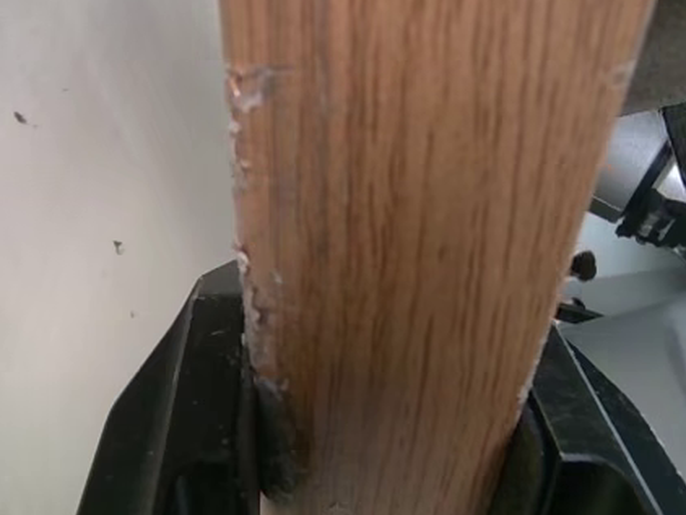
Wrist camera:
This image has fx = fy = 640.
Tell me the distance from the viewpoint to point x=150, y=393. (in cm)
6.8 centimeters
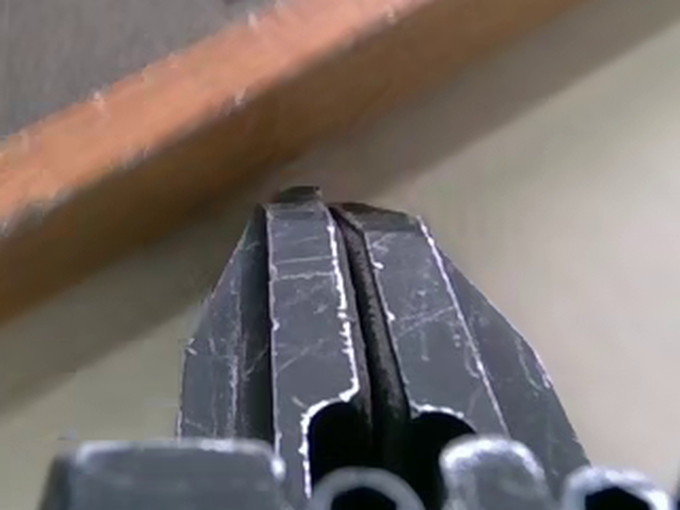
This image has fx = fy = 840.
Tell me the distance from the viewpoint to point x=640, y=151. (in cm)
12.3 centimeters
